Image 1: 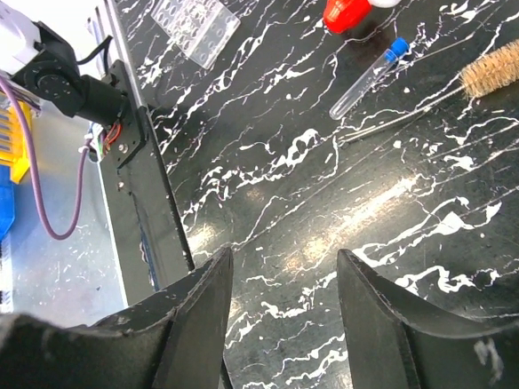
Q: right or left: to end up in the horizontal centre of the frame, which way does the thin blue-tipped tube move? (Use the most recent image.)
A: left
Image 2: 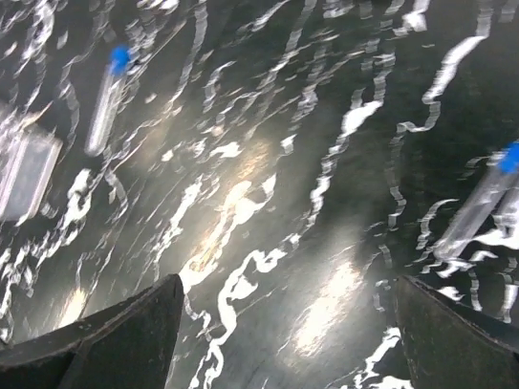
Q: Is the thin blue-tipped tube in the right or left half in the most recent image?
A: left
